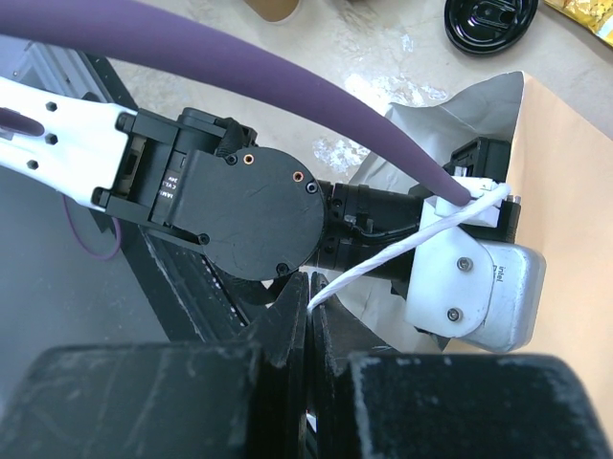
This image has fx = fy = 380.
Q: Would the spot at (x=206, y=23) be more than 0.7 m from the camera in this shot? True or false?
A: False
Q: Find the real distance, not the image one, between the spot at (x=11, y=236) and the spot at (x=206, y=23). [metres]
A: About 0.511 m
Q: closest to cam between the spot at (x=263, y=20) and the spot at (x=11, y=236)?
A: The spot at (x=263, y=20)
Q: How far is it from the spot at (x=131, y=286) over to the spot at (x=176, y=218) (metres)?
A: About 0.468 m
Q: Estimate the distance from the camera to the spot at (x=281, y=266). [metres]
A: About 0.158 m
